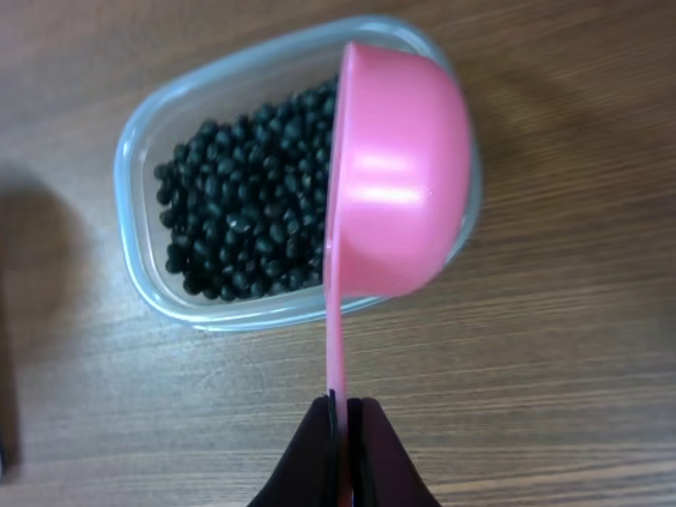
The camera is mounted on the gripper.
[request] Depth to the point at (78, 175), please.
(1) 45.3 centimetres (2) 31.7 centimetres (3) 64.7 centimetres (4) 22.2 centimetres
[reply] 2
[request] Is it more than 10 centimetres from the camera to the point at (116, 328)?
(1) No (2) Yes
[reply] 2
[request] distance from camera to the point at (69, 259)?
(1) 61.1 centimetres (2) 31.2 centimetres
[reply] 2
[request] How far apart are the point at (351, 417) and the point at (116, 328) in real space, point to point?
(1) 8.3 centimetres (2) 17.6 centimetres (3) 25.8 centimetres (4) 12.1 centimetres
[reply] 3
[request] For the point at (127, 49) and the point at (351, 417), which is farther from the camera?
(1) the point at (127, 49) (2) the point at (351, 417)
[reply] 1
